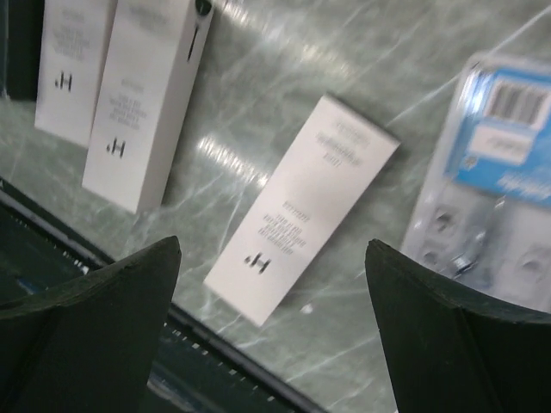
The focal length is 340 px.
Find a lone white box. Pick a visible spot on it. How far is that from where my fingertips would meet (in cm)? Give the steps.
Where the fingertips would meet: pixel (269, 246), depth ≈ 14.9 cm
Lone white box: pixel (301, 211), depth ≈ 22.7 cm
Ahead = object depth - fingertip depth = 22.7 - 14.9 = 7.8 cm
Right of the fingertips ≈ 1.8 cm
Down from the fingertips ≈ -1.4 cm
Distance = √(ahead² + right² + down²) = √(7.8² + 1.8² + (-1.4)²) = 8.1 cm
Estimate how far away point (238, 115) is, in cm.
26.3
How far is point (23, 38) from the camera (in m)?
0.25
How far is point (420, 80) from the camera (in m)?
0.22
